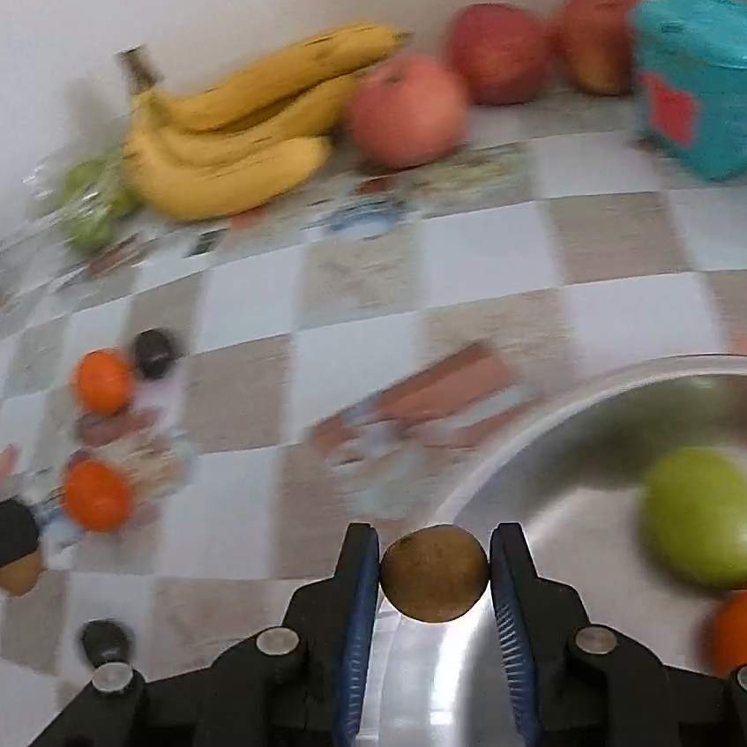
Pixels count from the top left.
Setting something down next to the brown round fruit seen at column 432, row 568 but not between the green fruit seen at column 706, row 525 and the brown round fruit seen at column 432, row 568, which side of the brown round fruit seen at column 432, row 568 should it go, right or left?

Left.

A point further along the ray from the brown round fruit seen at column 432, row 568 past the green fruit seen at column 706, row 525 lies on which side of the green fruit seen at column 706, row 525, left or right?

Right.

